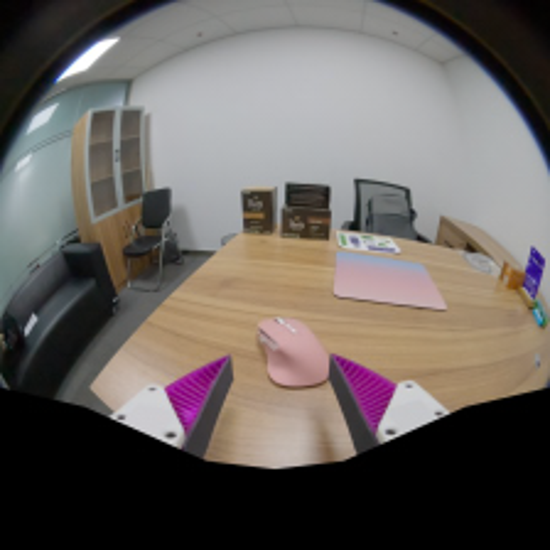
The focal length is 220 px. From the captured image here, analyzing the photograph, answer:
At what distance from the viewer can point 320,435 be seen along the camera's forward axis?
0.17 m

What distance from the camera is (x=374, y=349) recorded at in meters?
0.28

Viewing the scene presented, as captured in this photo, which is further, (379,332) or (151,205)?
(151,205)

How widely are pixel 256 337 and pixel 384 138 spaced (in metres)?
1.84

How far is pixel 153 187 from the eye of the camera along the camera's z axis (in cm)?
201.7

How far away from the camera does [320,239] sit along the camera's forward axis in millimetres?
644

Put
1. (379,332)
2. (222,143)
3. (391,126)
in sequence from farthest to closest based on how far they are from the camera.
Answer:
(222,143) → (391,126) → (379,332)

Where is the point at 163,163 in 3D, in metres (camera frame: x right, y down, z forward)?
(-1.214, -1.203, 1.862)

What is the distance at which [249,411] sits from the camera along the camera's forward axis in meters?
0.21

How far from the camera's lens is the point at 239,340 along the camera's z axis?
30.7 centimetres

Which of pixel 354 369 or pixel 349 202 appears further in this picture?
pixel 349 202

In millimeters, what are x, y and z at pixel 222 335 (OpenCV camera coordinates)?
(-82, 93, 314)

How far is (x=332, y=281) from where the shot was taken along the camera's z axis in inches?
17.51

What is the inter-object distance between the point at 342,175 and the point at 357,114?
591 mm

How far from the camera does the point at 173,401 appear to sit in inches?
3.35

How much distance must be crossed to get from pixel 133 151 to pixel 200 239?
128.7 centimetres

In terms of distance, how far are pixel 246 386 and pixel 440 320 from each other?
14.34 inches

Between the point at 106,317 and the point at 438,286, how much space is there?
2.03 metres

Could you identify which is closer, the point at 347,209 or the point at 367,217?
the point at 367,217

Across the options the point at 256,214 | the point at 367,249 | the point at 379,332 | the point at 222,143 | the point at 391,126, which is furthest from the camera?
the point at 222,143

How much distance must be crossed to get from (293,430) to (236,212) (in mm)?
1988

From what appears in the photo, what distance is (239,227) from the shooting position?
2.05 meters

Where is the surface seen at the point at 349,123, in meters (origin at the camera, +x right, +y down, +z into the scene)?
(0.610, -1.231, 1.356)
